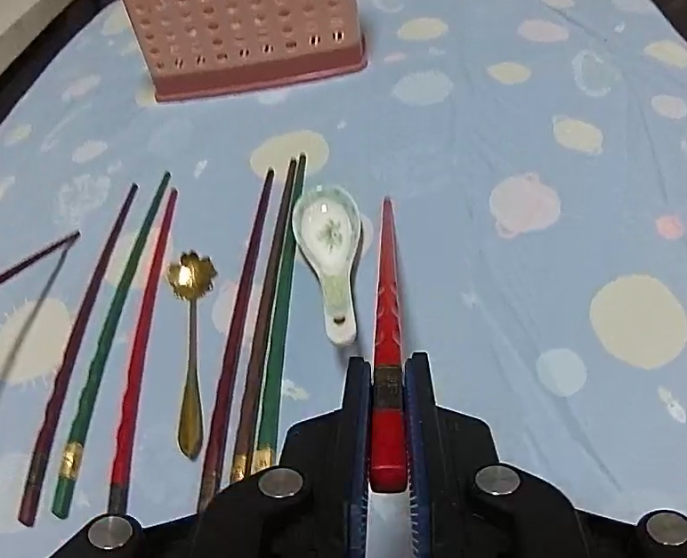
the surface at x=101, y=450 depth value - 24.5 cm
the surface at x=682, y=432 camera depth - 20.1 cm
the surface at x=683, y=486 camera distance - 18.7 cm
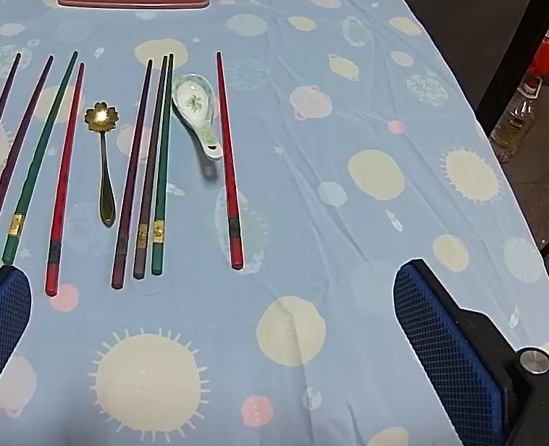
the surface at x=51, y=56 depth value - 38.2 cm
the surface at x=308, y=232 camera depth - 33.0 cm
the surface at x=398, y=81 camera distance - 46.3 cm
